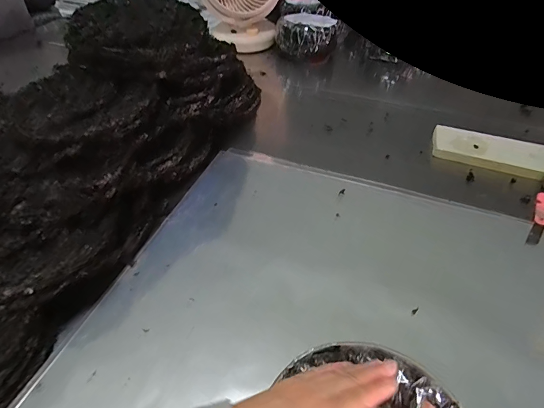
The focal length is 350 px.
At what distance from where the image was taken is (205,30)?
58.3cm

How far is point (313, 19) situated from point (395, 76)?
304 millimetres

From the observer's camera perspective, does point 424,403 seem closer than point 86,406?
Yes

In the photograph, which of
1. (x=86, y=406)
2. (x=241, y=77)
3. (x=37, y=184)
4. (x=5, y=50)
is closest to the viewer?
(x=86, y=406)

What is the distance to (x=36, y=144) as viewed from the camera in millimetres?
464

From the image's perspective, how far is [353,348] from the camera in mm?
339

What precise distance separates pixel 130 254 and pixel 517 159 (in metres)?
0.70

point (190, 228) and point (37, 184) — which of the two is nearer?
point (37, 184)

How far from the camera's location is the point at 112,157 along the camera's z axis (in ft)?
1.62

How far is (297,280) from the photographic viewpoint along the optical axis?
19.24 inches

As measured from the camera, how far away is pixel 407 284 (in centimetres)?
47.8

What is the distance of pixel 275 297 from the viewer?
0.47 meters

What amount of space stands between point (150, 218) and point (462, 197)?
53.4 centimetres

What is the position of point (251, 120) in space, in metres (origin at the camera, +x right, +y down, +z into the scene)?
(-0.049, -0.202, 0.855)

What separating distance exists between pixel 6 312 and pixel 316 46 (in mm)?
943

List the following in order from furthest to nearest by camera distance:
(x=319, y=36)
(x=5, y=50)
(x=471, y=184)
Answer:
(x=5, y=50), (x=319, y=36), (x=471, y=184)

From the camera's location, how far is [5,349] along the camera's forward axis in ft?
1.24

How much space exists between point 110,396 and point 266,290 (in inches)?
8.37

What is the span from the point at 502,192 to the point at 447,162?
0.11m

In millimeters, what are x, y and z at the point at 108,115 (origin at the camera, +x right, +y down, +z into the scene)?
(-221, -120, 481)

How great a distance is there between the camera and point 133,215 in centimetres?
52.0

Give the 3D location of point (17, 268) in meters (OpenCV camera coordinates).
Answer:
(-0.294, 0.074, 0.411)

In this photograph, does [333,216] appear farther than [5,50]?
No
